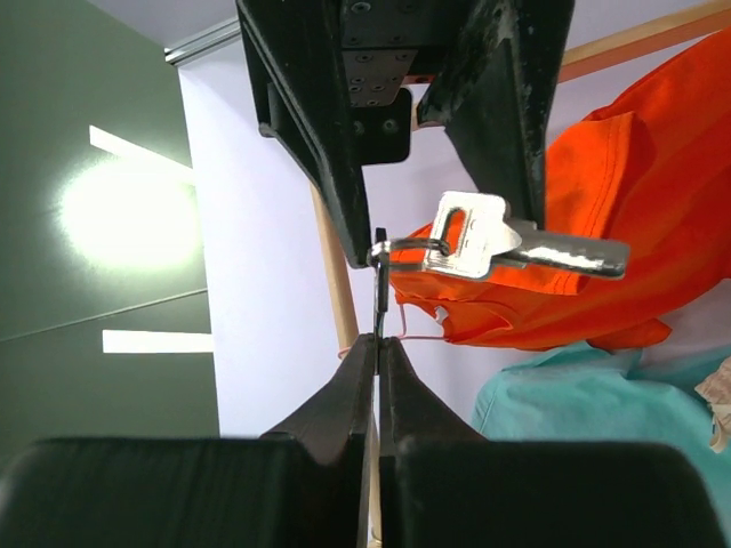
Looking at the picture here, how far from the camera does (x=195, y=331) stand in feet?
3.394

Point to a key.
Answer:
(378, 291)

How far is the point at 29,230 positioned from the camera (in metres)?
1.255

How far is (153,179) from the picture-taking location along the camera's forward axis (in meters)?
1.100

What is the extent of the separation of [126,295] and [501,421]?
87.2 centimetres

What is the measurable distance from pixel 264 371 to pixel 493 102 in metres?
0.839

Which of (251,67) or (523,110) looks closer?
(523,110)

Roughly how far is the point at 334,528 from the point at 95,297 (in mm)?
1264

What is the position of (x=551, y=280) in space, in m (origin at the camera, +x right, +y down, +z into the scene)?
(0.111, 0.004, 0.287)

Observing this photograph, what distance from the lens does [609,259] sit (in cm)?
11.1

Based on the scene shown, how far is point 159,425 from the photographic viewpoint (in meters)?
1.061

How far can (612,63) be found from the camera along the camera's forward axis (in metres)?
0.531

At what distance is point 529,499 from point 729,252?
644 mm

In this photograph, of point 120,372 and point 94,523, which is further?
point 120,372

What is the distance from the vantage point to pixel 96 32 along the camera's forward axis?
3.917 feet

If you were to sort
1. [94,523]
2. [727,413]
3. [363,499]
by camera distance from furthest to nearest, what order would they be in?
[727,413] > [363,499] > [94,523]

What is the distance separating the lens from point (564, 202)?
0.320 metres

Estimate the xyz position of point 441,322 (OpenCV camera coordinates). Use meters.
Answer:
(0.088, 0.056, 0.565)
